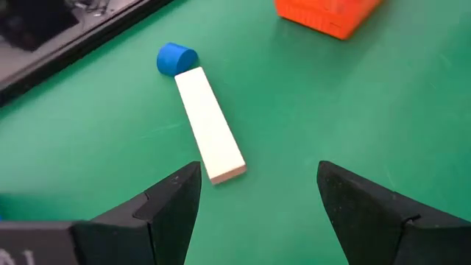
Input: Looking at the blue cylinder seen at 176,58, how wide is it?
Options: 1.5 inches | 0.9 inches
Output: 1.5 inches
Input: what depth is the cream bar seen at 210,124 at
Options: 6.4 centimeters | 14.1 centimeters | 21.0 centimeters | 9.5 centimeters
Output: 21.0 centimeters
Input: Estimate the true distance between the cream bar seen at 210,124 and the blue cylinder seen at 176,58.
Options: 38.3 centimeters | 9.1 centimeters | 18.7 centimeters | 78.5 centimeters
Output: 9.1 centimeters
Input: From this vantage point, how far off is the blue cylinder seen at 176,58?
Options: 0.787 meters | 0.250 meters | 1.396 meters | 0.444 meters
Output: 0.250 meters
